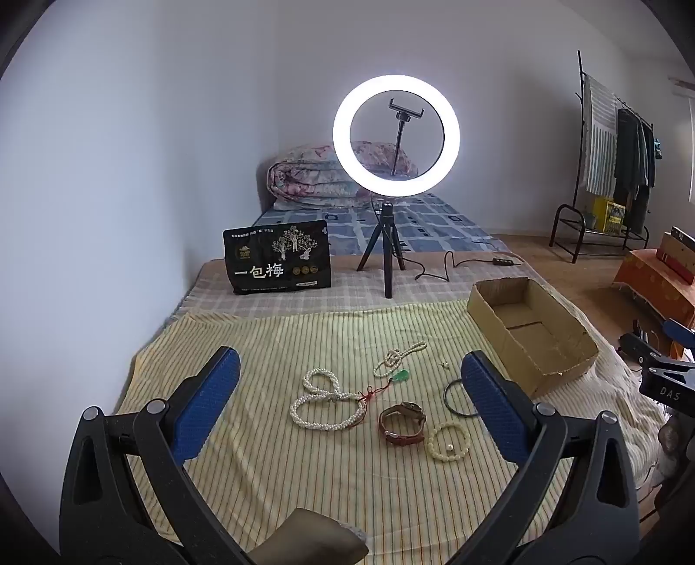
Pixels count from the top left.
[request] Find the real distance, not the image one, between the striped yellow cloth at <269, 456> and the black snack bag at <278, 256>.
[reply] ~41.5 cm
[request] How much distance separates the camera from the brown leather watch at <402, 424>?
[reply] ~30.6 cm
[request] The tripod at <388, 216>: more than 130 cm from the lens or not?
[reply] No
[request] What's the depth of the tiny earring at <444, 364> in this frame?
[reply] ~39.1 cm
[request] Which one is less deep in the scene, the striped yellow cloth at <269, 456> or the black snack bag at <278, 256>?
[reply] The striped yellow cloth
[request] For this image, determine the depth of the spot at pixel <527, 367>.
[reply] ~31.1 cm
